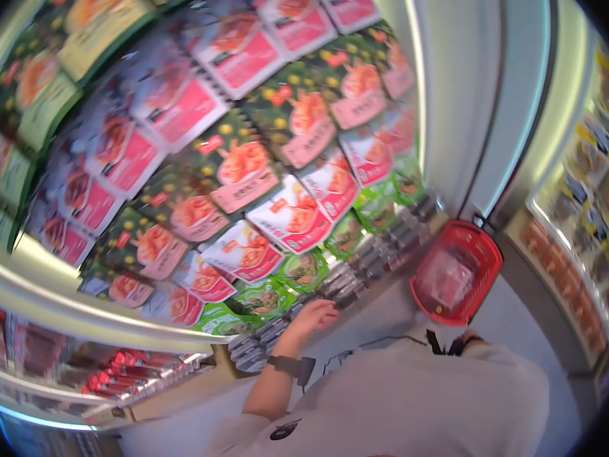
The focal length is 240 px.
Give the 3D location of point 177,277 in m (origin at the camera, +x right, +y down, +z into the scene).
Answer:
(-0.411, 0.161, 0.673)

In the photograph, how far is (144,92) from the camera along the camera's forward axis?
12.30 inches

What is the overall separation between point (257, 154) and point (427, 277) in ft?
3.403

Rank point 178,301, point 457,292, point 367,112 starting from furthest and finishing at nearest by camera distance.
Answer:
point 457,292 > point 178,301 > point 367,112

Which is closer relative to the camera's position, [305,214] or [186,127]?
[186,127]

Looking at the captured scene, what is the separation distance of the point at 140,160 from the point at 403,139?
2.690 ft

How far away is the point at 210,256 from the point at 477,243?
1.275 metres

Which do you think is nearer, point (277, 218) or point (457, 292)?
point (277, 218)

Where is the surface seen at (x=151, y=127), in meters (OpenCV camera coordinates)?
(-0.310, -0.206, 0.370)

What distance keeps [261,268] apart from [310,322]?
0.306 metres

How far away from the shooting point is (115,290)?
506 millimetres

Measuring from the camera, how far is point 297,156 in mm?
546

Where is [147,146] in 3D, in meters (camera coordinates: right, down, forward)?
(-0.331, -0.173, 0.395)

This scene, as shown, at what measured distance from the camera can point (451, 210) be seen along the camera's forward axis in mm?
1117

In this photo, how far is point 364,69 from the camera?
1.547ft

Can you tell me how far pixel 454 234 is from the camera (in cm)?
102.4

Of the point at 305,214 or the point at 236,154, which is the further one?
the point at 305,214

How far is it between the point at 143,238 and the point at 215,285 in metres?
0.334

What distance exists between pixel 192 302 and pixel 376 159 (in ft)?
2.721

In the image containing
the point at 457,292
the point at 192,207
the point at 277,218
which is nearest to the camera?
the point at 192,207

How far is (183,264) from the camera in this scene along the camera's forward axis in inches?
25.62

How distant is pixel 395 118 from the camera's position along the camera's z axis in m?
0.649

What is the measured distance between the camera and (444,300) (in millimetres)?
1088
